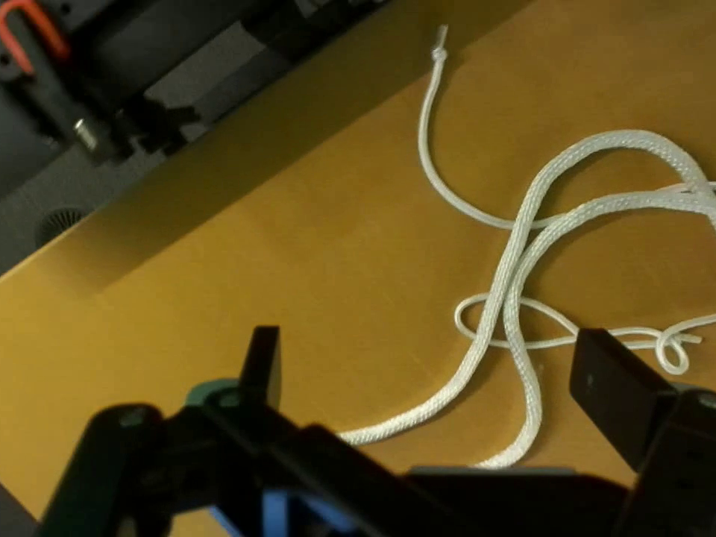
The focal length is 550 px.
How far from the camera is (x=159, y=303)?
504mm

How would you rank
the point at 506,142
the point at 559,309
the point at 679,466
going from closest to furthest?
the point at 679,466 → the point at 506,142 → the point at 559,309

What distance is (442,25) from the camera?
0.43 metres

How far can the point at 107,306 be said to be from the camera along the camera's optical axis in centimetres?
50.5

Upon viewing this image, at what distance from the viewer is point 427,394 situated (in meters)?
0.53

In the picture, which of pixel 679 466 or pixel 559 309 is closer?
pixel 679 466

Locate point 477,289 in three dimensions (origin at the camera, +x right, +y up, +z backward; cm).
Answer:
(10.7, -1.9, -49.8)

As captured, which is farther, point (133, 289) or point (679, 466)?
point (133, 289)

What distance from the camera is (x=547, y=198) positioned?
47.1 centimetres

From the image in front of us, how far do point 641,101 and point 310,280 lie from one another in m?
0.31

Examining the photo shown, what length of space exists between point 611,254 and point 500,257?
0.308 ft

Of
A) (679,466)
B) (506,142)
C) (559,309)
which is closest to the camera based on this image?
(679,466)

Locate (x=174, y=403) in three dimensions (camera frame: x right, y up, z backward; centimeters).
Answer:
(-18.3, -13.4, -53.5)

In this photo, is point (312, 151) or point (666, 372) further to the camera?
point (666, 372)

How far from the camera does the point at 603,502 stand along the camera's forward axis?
91mm

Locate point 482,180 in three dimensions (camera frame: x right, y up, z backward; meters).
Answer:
(0.104, 0.074, -0.467)

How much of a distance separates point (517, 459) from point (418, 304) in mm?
190

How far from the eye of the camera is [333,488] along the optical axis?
0.271 ft

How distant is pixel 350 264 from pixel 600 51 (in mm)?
260

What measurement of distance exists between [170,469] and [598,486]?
0.08 m

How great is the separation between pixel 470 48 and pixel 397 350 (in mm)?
268

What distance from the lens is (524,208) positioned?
0.47 metres

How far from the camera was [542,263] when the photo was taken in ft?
1.60
